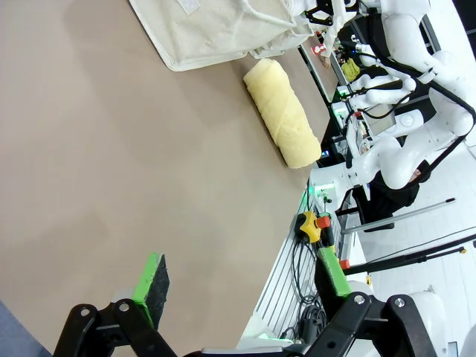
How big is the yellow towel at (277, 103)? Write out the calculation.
Real size ≈ 21.8 cm
Edges: (257, 63), (308, 165)
Size in the image = √((308 − 257)² + (165 − 63)²) = 114 px
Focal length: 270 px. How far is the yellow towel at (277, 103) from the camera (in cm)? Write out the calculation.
Depth = focal length × real size / size in the image = 270 × 21.8 / 114 = 51.6 cm
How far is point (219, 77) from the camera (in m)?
0.433
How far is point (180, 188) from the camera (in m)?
0.297
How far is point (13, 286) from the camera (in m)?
0.132
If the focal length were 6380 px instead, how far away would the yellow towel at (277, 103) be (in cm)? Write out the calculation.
Depth = focal length × real size / size in the image = 6380 × 21.8 / 114 = 1220.0 cm
